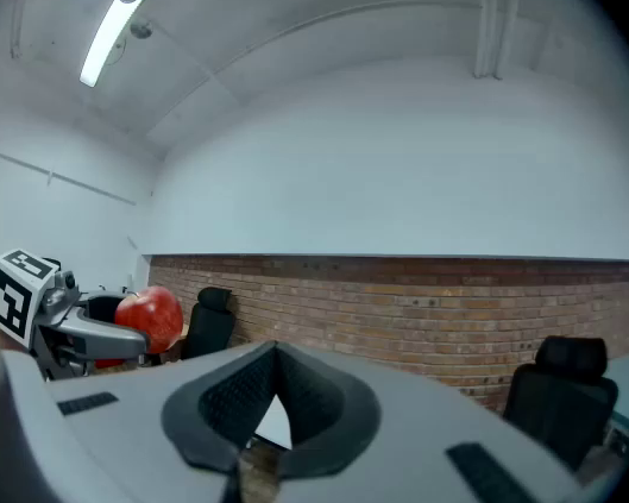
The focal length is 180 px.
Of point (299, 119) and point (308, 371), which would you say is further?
point (299, 119)

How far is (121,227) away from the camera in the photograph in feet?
4.841

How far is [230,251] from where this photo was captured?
115.3cm

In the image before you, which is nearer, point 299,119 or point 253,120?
point 299,119

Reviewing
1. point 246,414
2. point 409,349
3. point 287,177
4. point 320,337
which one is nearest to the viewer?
point 246,414

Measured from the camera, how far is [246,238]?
1.126 meters

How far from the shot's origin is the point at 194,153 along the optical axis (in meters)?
1.606

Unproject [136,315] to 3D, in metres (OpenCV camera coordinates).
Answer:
(-0.183, 0.067, 0.126)

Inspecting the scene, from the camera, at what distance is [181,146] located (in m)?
1.795

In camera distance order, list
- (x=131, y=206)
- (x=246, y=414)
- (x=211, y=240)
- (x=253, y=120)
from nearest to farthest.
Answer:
1. (x=246, y=414)
2. (x=211, y=240)
3. (x=253, y=120)
4. (x=131, y=206)

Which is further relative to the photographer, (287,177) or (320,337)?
(287,177)

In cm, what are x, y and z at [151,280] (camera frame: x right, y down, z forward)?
(-204.7, 35.7, 171.1)

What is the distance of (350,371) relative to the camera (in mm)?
73

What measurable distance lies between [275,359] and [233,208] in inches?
51.66

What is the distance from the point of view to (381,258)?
982 mm

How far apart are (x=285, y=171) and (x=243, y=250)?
0.593 metres

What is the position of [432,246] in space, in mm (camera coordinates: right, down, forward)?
(552, -25, 789)

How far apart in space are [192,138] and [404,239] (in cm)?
252.1

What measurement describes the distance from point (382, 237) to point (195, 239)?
54.76 inches

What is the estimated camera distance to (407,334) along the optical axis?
0.860 meters

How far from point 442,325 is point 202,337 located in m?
1.511

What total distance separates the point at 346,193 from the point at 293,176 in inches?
14.64

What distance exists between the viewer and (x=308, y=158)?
3.570 feet
